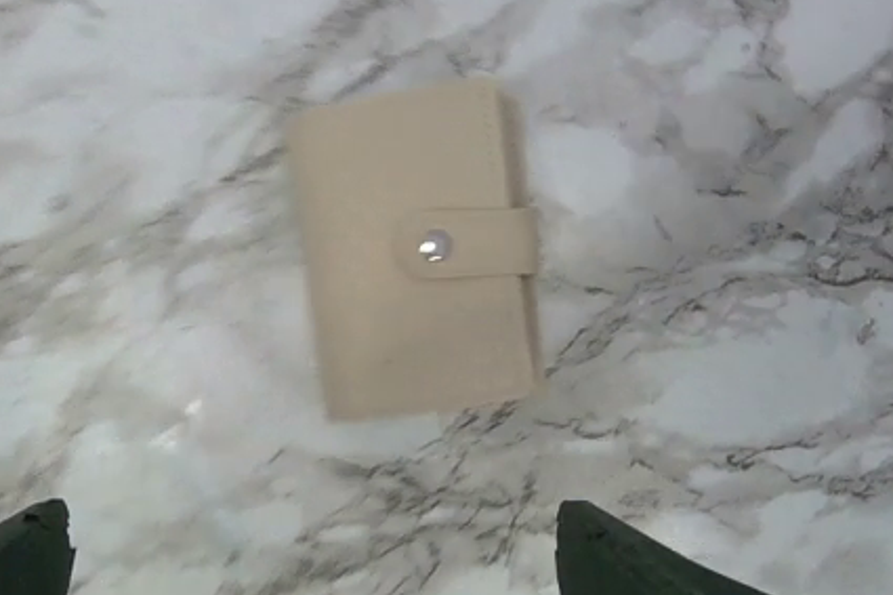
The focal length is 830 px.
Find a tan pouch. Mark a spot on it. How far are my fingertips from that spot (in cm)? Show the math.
Where the fingertips would meet: pixel (310, 522), depth ≈ 14.9 cm
Tan pouch: pixel (417, 228), depth ≈ 26.5 cm
Ahead = object depth - fingertip depth = 26.5 - 14.9 = 11.6 cm
Right of the fingertips ≈ 3.0 cm
Down from the fingertips ≈ -7.9 cm
Total distance = √(ahead² + right² + down²) = √(11.6² + 3.0² + (-7.9)²) = 14.4 cm
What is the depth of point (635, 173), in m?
0.282
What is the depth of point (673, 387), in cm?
28.9
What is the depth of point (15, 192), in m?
0.297
